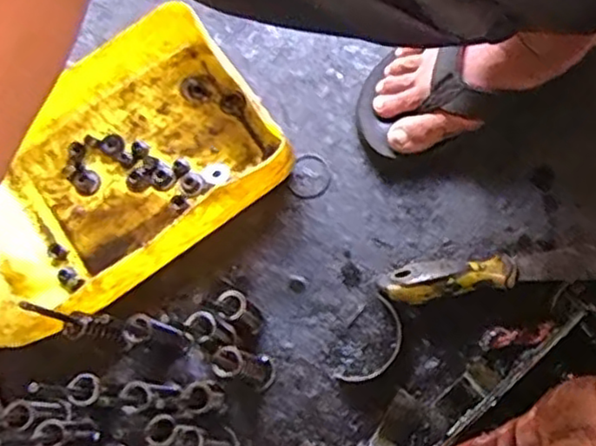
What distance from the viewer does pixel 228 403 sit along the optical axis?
552 mm

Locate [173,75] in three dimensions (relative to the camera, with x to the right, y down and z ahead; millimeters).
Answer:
(-105, -133, 641)

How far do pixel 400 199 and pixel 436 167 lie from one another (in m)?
0.042

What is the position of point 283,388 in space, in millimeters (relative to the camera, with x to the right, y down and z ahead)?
(-7, 134, 549)

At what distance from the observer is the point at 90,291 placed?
0.547 meters

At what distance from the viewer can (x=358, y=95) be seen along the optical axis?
0.603 metres

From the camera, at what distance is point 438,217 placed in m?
0.557

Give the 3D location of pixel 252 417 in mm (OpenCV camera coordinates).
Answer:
(-31, 156, 546)

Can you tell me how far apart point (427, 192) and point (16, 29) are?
1.135 ft

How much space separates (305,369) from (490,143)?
24.6 centimetres

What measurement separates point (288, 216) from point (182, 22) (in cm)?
19.6

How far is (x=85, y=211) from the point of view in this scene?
2.060ft

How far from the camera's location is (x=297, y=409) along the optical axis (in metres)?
0.540

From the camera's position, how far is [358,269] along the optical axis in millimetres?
563

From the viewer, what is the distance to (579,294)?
1.670 ft

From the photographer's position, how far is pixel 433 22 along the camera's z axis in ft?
0.956
